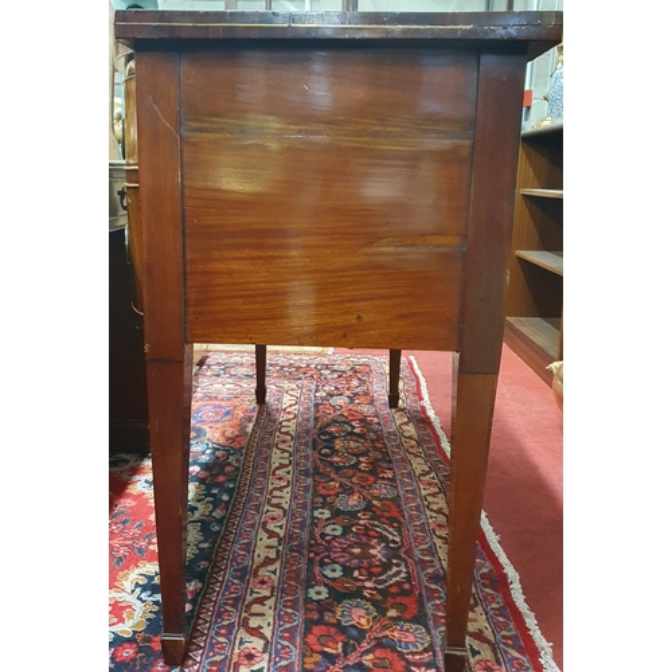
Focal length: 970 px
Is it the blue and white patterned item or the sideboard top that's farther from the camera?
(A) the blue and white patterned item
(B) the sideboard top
A
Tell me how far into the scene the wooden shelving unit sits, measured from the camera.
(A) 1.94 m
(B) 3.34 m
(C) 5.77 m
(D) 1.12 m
B
